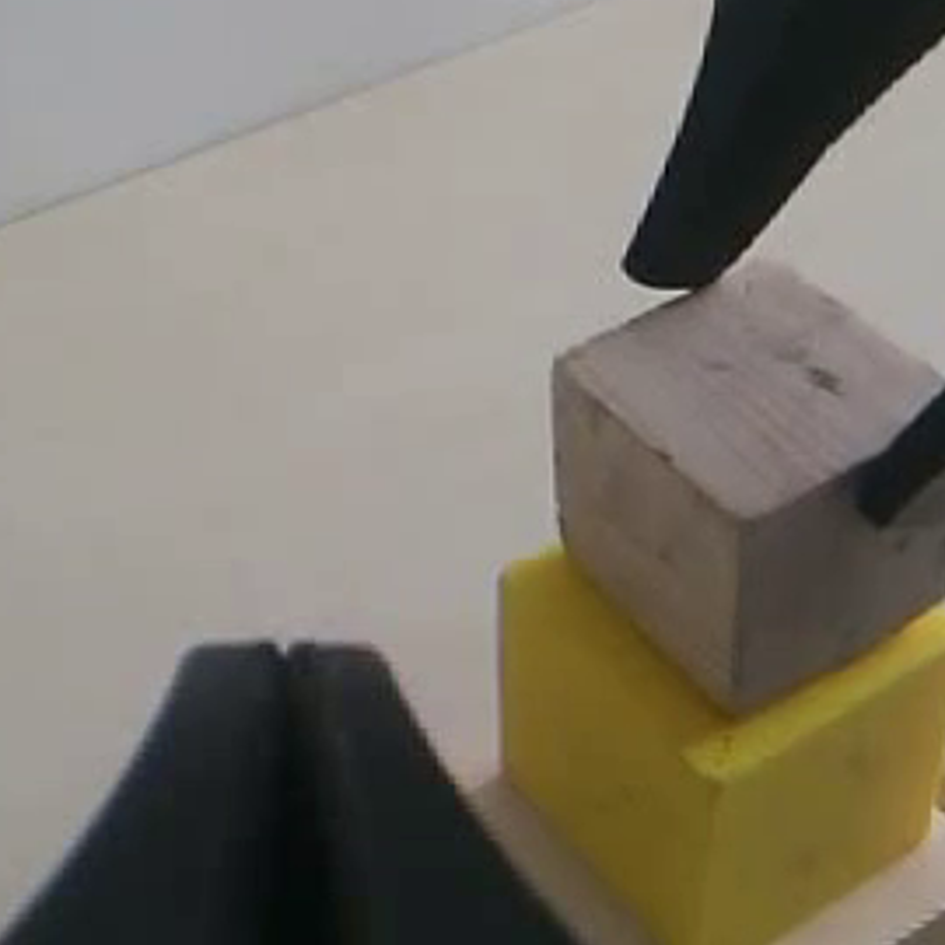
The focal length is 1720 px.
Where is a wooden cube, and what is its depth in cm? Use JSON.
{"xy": [719, 425], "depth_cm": 28.6}
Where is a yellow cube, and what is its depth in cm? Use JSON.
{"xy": [726, 827], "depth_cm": 30.0}
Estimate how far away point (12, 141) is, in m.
0.69
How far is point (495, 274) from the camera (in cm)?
64.8
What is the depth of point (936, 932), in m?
0.34
